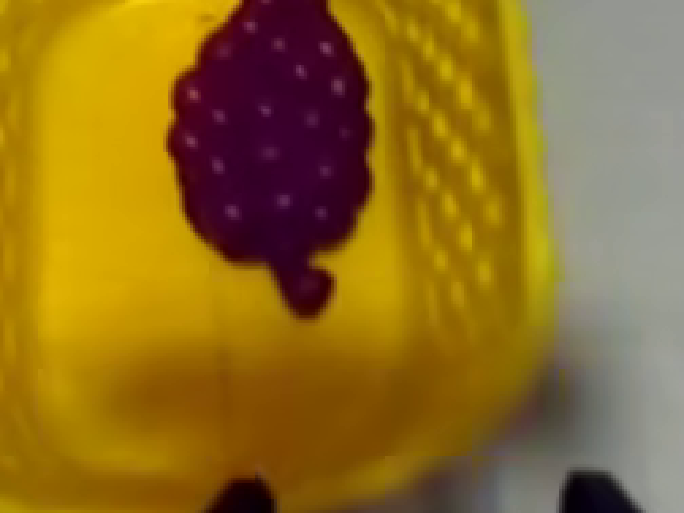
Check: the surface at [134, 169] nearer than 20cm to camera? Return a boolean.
false
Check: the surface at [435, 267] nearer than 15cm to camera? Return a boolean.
false
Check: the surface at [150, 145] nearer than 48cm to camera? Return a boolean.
true
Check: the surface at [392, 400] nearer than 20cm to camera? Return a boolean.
false
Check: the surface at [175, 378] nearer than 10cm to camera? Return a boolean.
false
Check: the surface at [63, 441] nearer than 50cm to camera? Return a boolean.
true
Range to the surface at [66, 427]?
33.5cm
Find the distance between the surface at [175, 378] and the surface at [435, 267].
9.2cm
